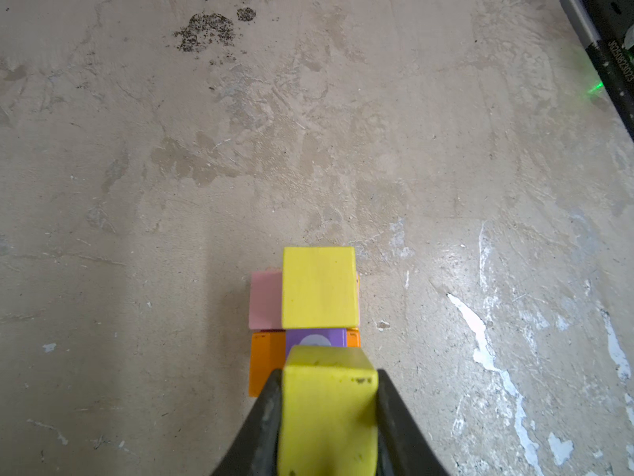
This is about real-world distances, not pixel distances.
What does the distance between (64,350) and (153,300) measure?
0.202ft

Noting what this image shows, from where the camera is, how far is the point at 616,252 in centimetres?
19.8

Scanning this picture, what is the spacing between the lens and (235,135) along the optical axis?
0.229m

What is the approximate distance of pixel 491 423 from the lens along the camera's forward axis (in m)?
0.169

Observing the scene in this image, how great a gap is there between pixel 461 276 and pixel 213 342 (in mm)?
182

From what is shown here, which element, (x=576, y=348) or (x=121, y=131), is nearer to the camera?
(x=576, y=348)

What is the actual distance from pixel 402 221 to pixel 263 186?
0.113m

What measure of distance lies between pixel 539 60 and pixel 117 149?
39.5cm

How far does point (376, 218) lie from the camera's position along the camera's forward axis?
20.7 centimetres

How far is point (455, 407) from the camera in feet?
0.563

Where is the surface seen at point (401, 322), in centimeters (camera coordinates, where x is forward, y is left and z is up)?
(18.6, -6.0, -5.5)

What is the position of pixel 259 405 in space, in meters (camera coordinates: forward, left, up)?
(0.076, 0.016, -0.044)

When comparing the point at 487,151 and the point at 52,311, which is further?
the point at 487,151

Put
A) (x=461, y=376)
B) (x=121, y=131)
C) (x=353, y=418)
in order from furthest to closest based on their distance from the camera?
(x=121, y=131), (x=461, y=376), (x=353, y=418)

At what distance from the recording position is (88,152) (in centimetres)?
22.7

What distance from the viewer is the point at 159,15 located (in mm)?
268

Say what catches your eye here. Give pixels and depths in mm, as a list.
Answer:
- held yellow block (327, 415): 81 mm
- yellow cube (320, 288): 104 mm

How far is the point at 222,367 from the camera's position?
0.595ft
